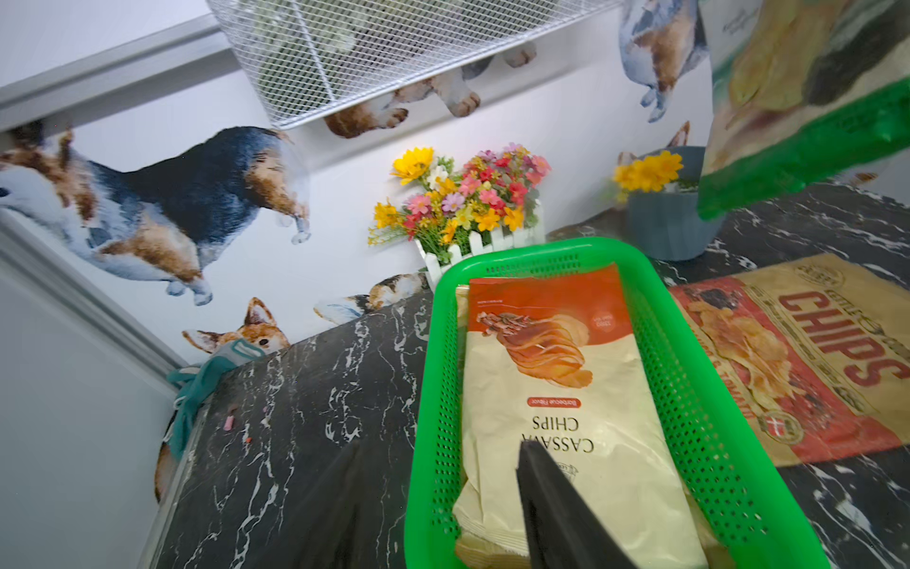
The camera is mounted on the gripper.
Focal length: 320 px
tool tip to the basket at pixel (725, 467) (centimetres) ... 26.9
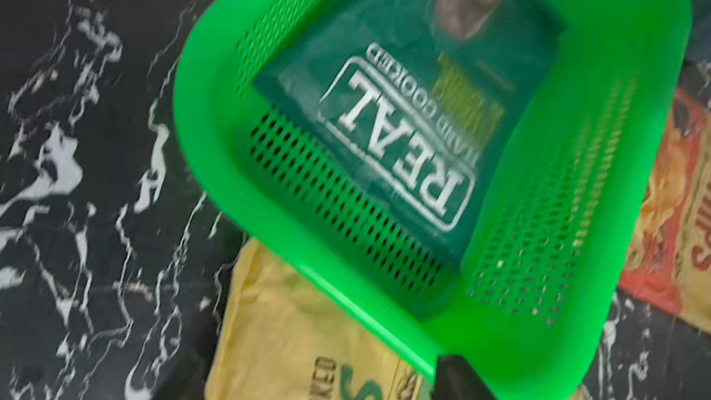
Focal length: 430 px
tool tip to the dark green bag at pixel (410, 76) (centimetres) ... 24.6
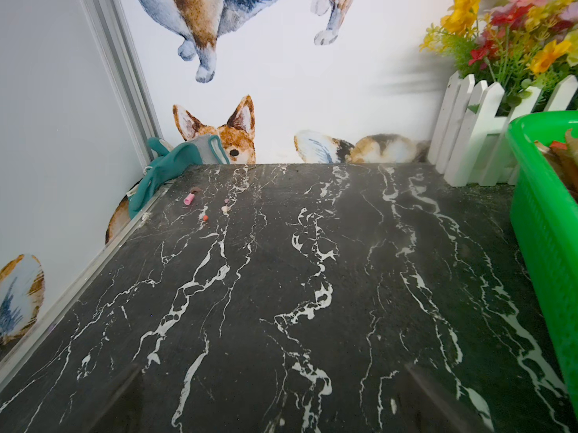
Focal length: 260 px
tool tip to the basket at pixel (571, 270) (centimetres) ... 16.6
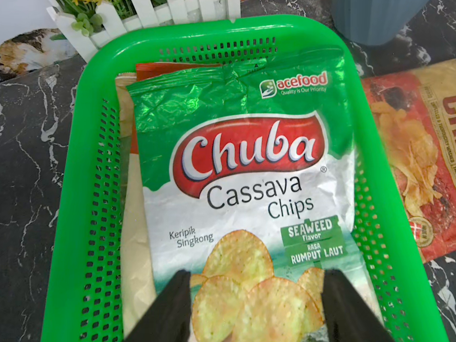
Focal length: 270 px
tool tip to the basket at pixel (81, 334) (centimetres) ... 17.5
